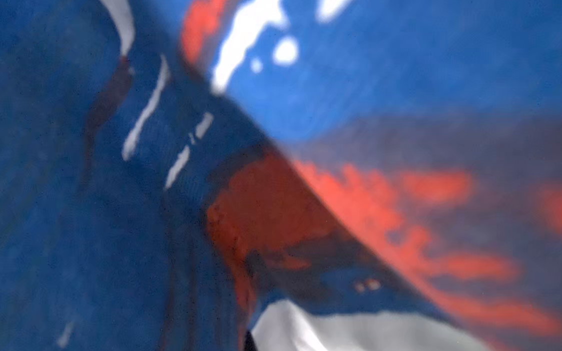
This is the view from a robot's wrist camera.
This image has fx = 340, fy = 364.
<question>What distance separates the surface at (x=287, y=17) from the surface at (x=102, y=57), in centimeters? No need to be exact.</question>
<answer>About 3 centimeters.</answer>
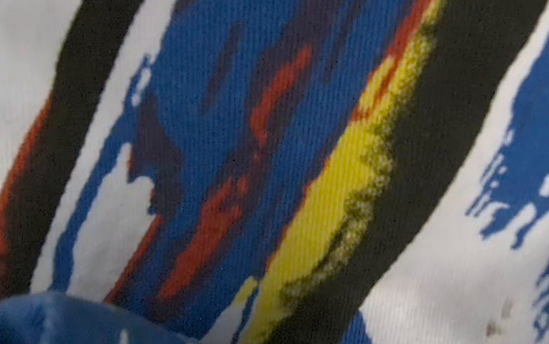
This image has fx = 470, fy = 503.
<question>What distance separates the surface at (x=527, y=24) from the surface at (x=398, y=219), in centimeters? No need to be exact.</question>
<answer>About 4 centimeters.</answer>
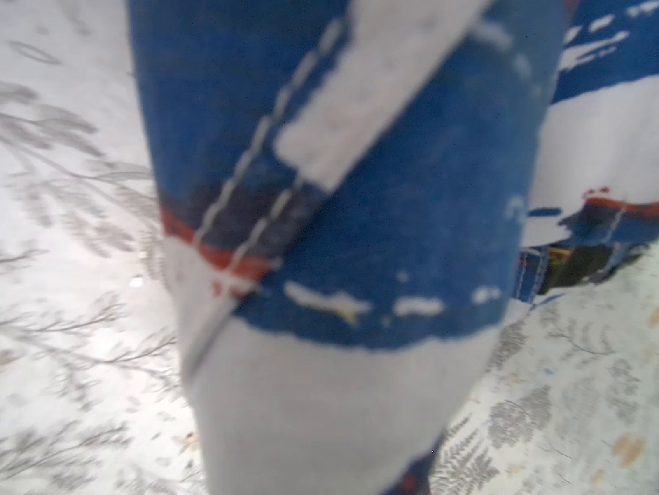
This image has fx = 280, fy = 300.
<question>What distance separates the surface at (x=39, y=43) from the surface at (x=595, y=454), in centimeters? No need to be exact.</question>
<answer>About 48 centimeters.</answer>
